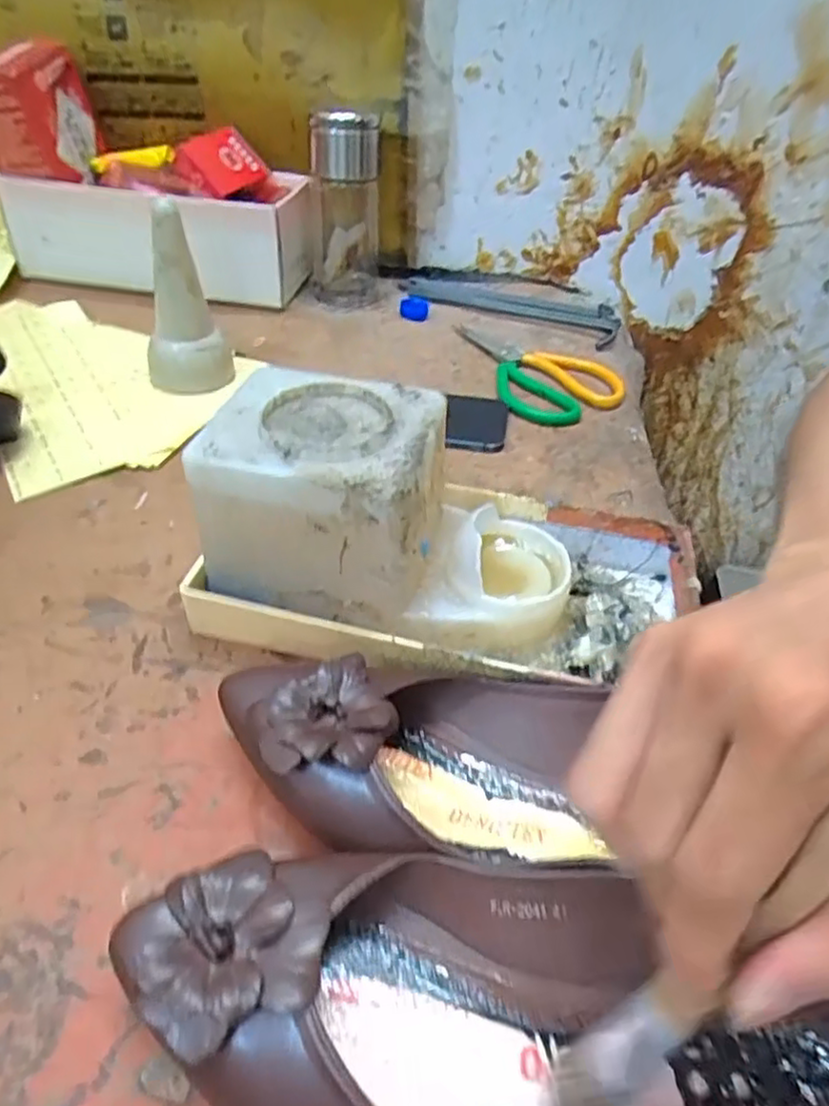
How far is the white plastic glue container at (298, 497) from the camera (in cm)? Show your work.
Opposite edges: (313, 372), (313, 615)
Actual size ≈ 13.4 cm
Apparent size = 615 - 372 = 243 px
Focal length ≈ 680 px
Depth = focal length × actual size / apparent size = 680 × 13.4 / 243 = 37.5 cm
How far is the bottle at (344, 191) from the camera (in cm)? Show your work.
Opposite edges: (342, 109), (342, 296)
Actual size ≈ 18.9 cm
Apparent size = 296 - 109 = 187 px
Depth = focal length × actual size / apparent size = 680 × 18.9 / 187 = 68.7 cm
